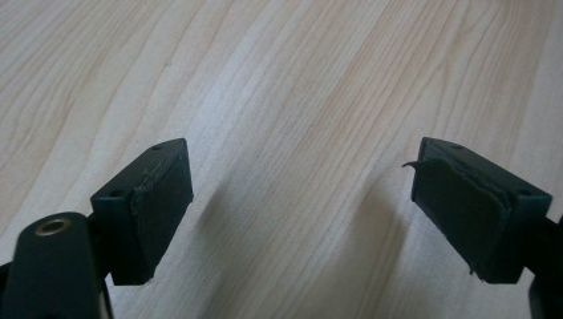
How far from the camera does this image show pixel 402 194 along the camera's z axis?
0.112 meters

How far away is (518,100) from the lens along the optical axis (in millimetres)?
127

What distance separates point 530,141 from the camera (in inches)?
4.72

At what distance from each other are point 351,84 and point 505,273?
3.53 inches

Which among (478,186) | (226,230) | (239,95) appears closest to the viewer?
(478,186)

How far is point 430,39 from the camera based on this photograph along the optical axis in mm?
138

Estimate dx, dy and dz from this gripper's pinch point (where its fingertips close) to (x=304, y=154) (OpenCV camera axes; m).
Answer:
(0.000, -0.004, 0.007)

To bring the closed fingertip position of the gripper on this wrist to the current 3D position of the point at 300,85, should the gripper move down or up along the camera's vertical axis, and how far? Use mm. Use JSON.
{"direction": "up", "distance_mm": 35}

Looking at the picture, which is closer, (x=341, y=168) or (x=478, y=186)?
(x=478, y=186)

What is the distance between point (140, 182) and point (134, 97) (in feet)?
0.245

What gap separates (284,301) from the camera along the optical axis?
100 millimetres

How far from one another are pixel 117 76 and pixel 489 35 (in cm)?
17.9

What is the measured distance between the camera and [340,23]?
0.466ft

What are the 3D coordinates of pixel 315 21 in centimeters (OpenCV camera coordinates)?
(1.7, -6.8, 14.2)

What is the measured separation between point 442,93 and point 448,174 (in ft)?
0.213

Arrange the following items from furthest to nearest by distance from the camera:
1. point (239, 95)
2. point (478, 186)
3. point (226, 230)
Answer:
point (239, 95) → point (226, 230) → point (478, 186)

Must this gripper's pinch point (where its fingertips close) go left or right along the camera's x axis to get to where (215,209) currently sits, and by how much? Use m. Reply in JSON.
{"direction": "left", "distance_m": 0.035}

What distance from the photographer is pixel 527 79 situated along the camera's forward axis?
131 mm

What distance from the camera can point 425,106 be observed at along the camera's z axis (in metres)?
0.126

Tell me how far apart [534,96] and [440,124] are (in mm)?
47

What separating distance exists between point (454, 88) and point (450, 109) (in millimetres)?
12

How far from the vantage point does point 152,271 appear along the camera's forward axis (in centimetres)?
7.1

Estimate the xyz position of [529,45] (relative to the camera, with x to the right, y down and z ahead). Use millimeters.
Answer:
(119, -54, 137)

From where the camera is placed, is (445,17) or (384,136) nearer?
(384,136)

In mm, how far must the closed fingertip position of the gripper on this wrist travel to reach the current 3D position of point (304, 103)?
31

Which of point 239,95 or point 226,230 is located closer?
point 226,230

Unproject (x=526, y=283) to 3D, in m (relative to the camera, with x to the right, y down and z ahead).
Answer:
(0.085, 0.043, 0.100)
